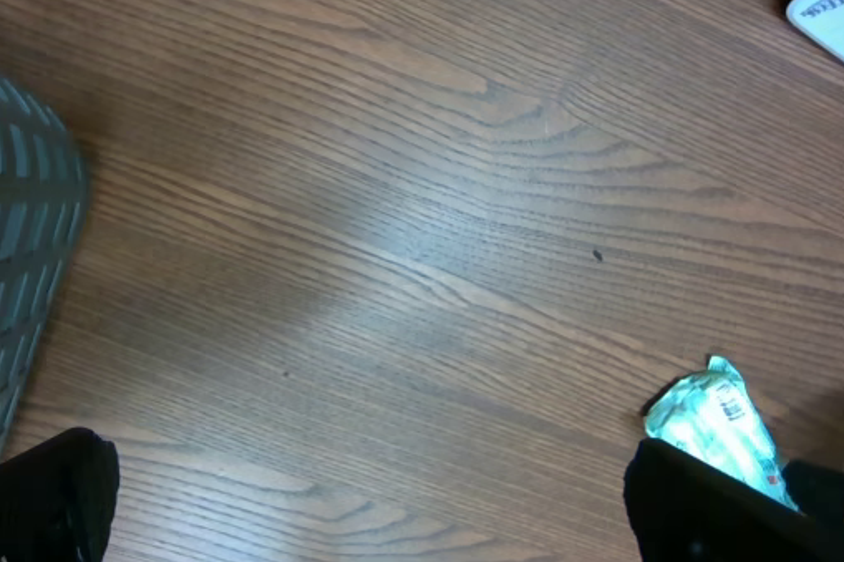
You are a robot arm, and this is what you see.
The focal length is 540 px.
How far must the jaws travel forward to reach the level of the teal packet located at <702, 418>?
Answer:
8.3 inches
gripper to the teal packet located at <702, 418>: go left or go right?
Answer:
Right
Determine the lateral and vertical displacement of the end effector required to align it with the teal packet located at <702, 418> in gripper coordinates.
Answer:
Right: 8.9 inches; down: 6.9 inches
